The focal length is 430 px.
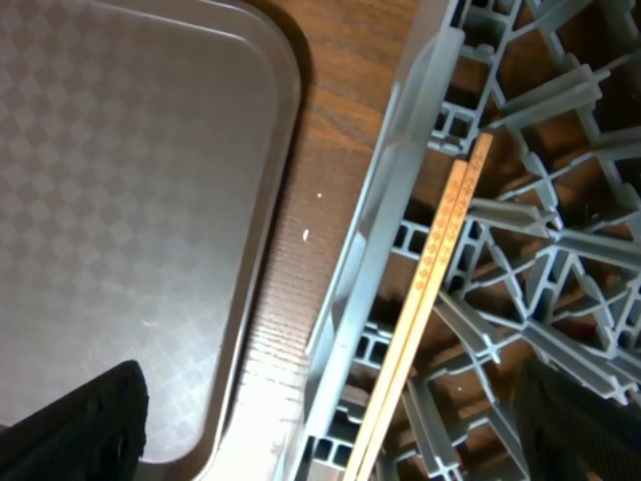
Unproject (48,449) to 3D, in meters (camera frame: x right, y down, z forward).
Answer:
(-0.040, 0.031, 0.064)

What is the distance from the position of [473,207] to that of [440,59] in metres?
0.101

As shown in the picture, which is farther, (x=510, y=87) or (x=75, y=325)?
(x=75, y=325)

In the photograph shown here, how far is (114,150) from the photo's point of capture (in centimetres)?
25.7

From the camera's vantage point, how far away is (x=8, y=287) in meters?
0.270

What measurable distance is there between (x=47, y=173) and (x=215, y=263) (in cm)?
11.6

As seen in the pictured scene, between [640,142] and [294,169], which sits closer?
[640,142]

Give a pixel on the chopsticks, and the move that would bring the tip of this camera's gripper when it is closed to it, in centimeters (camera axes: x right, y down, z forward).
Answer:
(440,254), offset (6.5, -2.7, 13.8)

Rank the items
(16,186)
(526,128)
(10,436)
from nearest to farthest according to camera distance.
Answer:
(10,436) → (526,128) → (16,186)

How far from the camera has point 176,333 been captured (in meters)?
0.268

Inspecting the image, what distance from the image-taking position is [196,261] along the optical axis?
0.262 meters

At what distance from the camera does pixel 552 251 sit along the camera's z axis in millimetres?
236

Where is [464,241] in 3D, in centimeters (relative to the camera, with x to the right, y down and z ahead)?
(7.9, 0.0, 23.8)

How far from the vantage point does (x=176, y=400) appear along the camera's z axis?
27.2 centimetres

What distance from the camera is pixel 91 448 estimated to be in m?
0.077

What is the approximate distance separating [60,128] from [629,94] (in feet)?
1.069

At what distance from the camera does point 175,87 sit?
9.90 inches

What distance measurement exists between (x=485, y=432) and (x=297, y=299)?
14.1 centimetres
